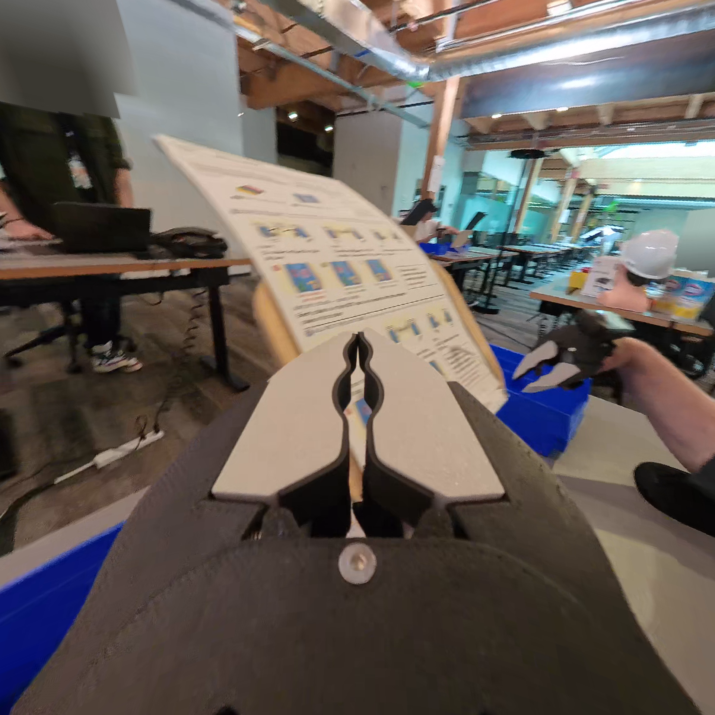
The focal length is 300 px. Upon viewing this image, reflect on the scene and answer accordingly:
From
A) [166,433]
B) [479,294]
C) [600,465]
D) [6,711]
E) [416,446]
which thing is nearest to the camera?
[416,446]

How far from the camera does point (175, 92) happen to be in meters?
3.39

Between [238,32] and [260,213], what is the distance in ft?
16.73

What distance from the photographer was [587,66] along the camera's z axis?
315.1 centimetres

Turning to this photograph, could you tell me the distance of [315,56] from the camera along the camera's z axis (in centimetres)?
438.9

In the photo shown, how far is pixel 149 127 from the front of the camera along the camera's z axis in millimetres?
3313

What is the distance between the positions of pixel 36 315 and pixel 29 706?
3.87 m

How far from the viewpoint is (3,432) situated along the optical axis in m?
1.36

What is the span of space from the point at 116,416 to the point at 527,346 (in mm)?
3485

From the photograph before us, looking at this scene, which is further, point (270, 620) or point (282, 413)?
point (282, 413)

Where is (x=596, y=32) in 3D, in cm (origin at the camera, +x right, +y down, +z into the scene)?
(212.0, -288.4, 266.6)

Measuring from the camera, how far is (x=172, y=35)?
3202 millimetres

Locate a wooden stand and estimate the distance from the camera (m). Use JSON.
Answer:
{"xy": [273, 326], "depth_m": 0.244}

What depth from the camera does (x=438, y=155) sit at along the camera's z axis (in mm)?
4210

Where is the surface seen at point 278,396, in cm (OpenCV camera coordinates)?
(-2.3, 1.1, 8.9)

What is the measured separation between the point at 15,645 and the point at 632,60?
16.692 ft

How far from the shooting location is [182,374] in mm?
2022

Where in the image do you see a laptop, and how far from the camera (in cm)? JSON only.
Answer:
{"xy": [100, 228], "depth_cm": 122.4}

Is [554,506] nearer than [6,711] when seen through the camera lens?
Yes
